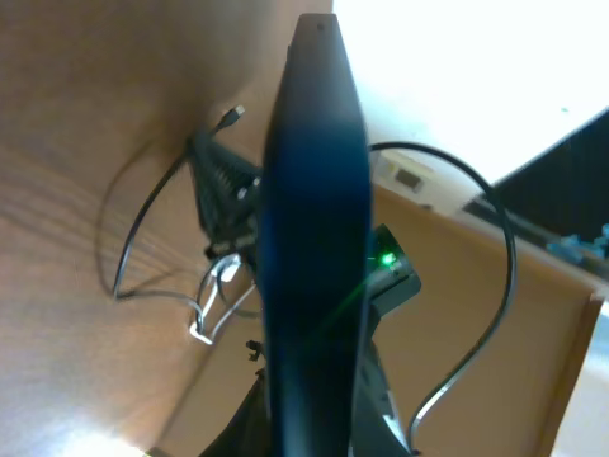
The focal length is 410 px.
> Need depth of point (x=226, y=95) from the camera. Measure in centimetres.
around 39.6 cm
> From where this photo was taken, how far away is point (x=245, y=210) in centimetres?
around 33.1 cm
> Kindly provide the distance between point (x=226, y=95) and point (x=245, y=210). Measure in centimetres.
around 13.2 cm
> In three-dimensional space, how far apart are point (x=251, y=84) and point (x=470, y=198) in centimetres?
around 63.9 cm
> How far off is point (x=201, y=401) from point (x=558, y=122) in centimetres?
around 92.7 cm
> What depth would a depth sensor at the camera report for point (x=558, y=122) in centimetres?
around 54.4 cm
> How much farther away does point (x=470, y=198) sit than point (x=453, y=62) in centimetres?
around 36.7 cm
